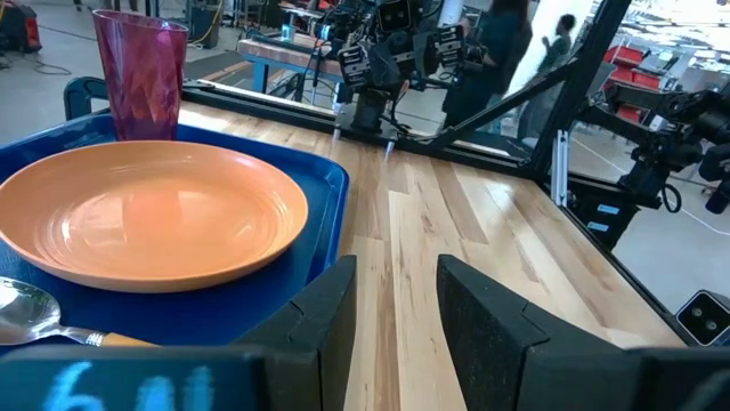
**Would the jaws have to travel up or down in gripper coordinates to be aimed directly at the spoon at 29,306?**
Down.

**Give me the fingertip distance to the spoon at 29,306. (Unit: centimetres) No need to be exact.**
26 centimetres.

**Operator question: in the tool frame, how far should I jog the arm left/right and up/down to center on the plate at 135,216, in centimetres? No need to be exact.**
Left by 23 centimetres; down by 7 centimetres.

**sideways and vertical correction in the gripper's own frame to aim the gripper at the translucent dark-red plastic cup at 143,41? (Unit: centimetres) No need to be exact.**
Left by 24 centimetres; up by 9 centimetres.

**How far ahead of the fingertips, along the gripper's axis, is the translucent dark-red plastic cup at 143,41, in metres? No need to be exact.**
0.31 metres.

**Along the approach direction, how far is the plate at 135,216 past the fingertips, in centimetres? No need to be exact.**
22 centimetres.

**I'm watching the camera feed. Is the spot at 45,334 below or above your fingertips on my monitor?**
Below.

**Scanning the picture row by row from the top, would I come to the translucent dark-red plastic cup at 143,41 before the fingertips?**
Yes.

